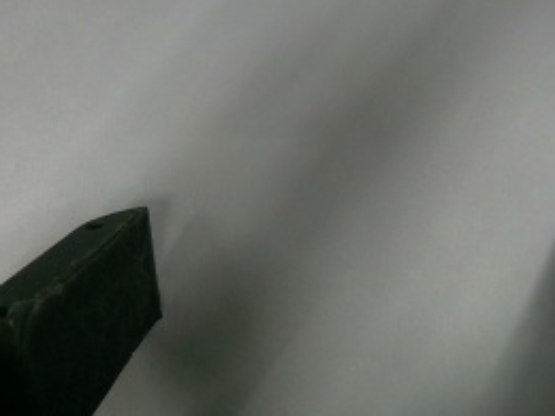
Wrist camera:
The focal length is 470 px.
Q: Give me the depth of the bare white mat at <359, 101>. (Unit: inches)
A: About 4.2 inches from the camera.
Q: Give me the depth of pixel <376, 201>. (Unit: inches)
A: About 3.9 inches from the camera.
Q: Give me the depth of pixel <357, 90>. (Unit: inches)
A: About 4.2 inches from the camera.
Q: Give me the depth of pixel <511, 80>. (Unit: inches)
A: About 4.0 inches from the camera.
Q: Give me the depth of pixel <436, 348>. (Unit: inches)
A: About 3.6 inches from the camera.
Q: Give me the depth of pixel <496, 214>. (Unit: inches)
A: About 3.8 inches from the camera.
Q: Q: distance between pixel <436, 348> and the bare white mat at <359, 101> (inches)?
A: It comes to 2.2 inches.
